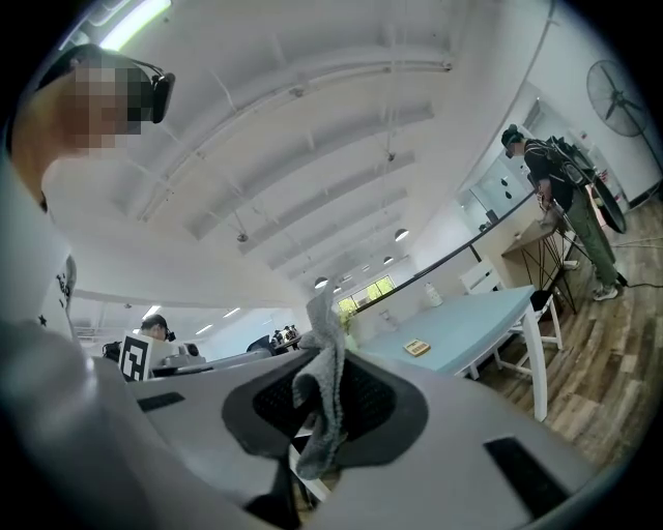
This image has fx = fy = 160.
Give me the direct distance from the spot at (426, 288) to the limp grey cloth at (327, 356). (in feet) Answer in JSON. -> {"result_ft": 3.9}
Checking: how far is the spot at (326, 127) from my camera right now (feet)? Answer in JSON. -> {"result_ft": 6.8}
Depth reading at the limp grey cloth at (327, 356) (feet)? Answer in JSON. -> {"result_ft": 0.3}
From where the camera is, is the spot at (384, 133) the more distant one compared to the spot at (330, 268)? Answer in JSON. -> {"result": false}
The spot at (337, 268) or the spot at (426, 288): which one is nearer the camera? Answer in JSON. -> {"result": "spot at (426, 288)"}
Which is closest to the camera between the spot at (399, 147) and the spot at (268, 147)? Answer in JSON. -> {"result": "spot at (268, 147)"}
I'm wondering how far the spot at (399, 147) is from the spot at (330, 268). (in feet) Answer in JSON. -> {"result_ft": 16.3}
